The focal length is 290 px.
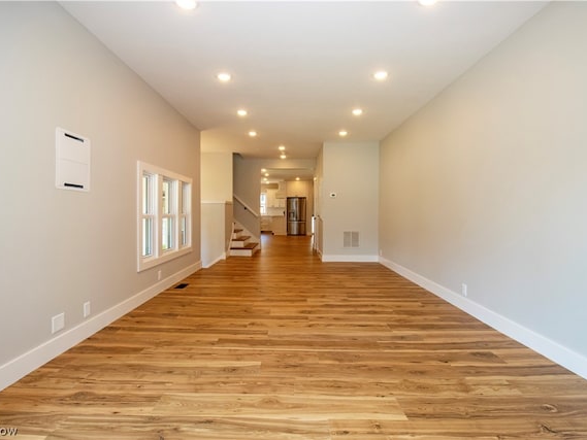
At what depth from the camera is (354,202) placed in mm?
6697

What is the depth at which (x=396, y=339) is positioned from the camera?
2.60 m

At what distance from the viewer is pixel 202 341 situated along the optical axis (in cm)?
250

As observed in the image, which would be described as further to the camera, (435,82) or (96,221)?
(435,82)

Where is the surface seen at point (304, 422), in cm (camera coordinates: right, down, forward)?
(6, 107, 154)

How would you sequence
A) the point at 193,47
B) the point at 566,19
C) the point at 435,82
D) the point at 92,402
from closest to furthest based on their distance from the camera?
the point at 92,402, the point at 566,19, the point at 193,47, the point at 435,82

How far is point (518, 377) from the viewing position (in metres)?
2.00

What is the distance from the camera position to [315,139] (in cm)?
639

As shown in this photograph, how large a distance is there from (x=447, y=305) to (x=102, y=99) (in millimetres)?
4297

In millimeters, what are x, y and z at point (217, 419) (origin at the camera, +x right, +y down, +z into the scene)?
(-410, 1072, 1555)

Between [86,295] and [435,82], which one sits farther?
[435,82]

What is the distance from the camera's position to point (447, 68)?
3.21m

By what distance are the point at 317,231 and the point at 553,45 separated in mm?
6472

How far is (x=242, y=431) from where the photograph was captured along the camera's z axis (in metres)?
1.48

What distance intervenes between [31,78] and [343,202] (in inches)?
221

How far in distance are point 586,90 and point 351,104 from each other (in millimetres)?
2643

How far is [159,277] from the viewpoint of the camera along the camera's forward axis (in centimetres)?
394

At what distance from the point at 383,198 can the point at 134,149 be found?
4846 mm

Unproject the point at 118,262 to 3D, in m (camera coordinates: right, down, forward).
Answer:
(-1.82, 0.44, 2.98)

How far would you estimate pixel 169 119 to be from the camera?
13.6 feet

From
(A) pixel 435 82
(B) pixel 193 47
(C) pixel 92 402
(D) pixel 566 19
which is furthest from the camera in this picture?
(A) pixel 435 82

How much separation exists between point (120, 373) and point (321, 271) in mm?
4025

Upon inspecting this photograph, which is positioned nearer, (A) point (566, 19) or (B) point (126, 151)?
(A) point (566, 19)
